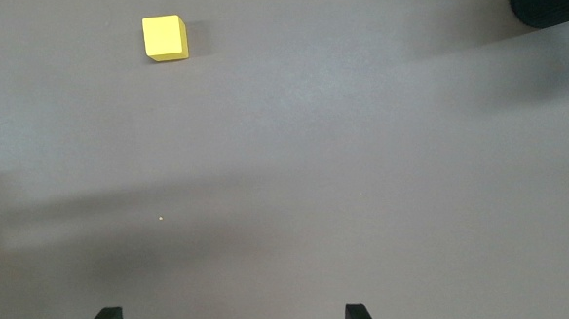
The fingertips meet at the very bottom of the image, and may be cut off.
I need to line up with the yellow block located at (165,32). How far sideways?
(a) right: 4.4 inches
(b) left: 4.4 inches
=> (b) left: 4.4 inches
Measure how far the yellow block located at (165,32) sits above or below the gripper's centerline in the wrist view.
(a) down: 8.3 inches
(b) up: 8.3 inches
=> (b) up: 8.3 inches
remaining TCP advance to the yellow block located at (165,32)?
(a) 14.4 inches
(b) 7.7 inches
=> (a) 14.4 inches
